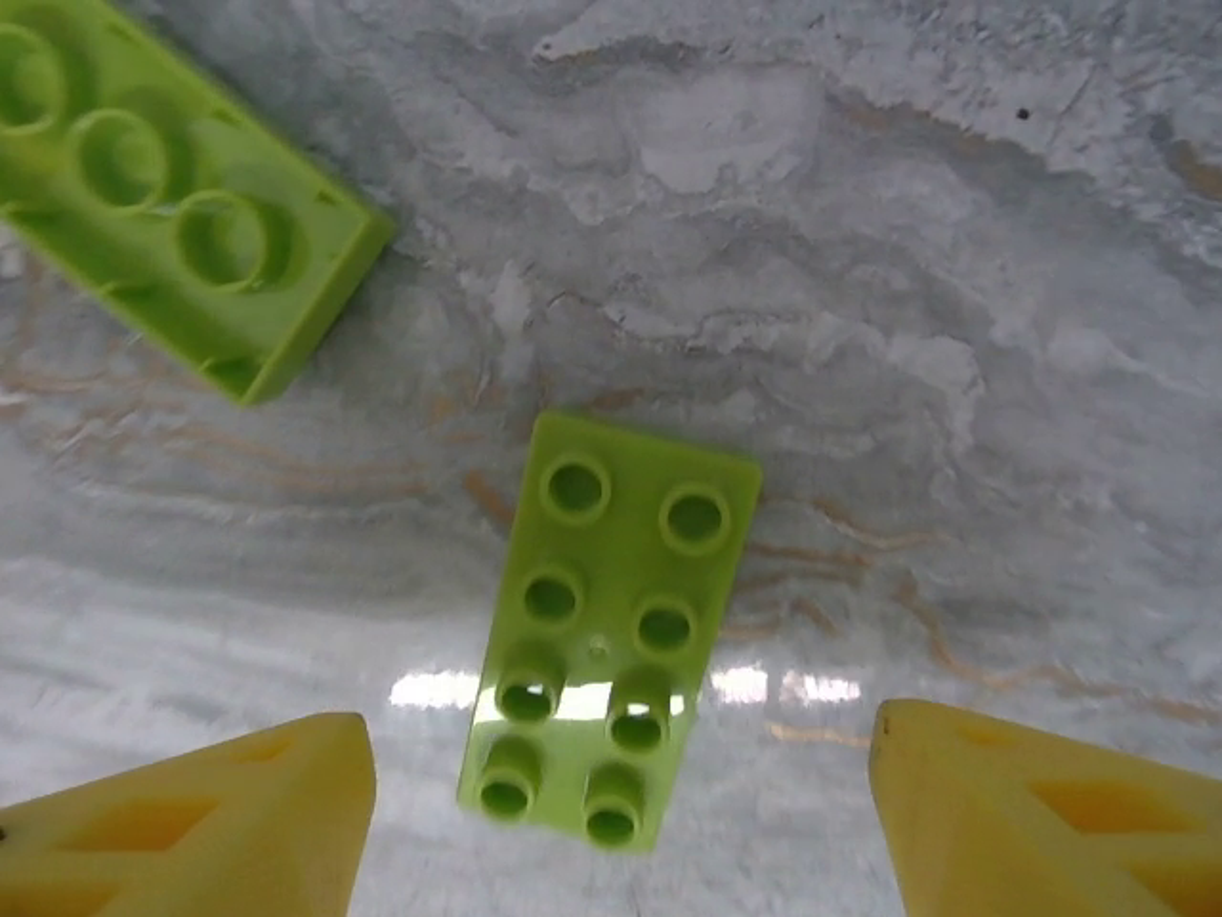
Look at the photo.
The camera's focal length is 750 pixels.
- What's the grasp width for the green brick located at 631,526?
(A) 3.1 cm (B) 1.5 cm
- A
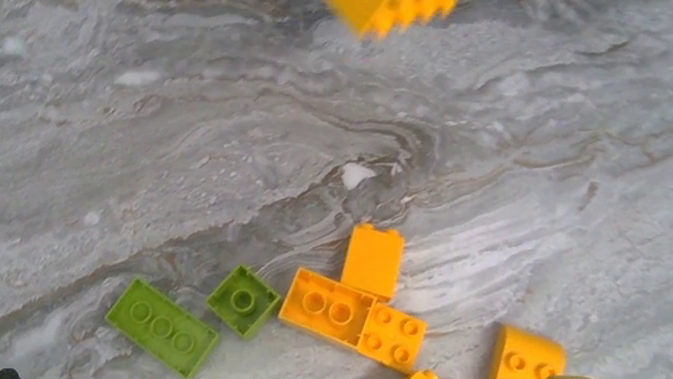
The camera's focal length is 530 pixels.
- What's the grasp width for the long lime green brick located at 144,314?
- 3.0 cm.
